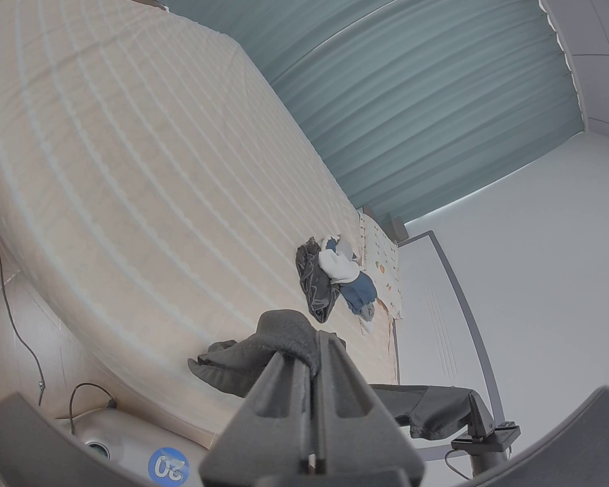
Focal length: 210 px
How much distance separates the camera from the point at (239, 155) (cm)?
62.0 cm
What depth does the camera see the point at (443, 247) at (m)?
1.355 m
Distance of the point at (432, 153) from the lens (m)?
1.482 m
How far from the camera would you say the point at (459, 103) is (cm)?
118.9 cm
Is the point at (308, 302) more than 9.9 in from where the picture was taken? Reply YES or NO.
YES
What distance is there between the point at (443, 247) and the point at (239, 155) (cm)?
145.7 cm
